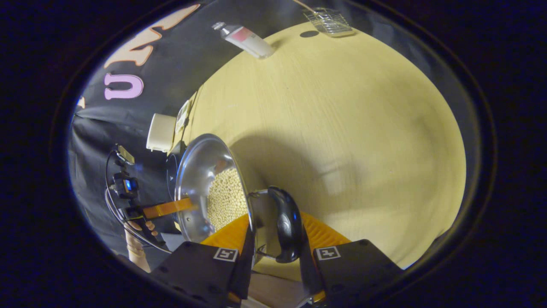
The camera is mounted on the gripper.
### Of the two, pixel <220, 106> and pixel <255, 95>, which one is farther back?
pixel <220, 106>

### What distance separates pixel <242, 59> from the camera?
approx. 35.2 centimeters

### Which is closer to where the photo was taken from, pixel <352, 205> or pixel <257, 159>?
pixel <352, 205>

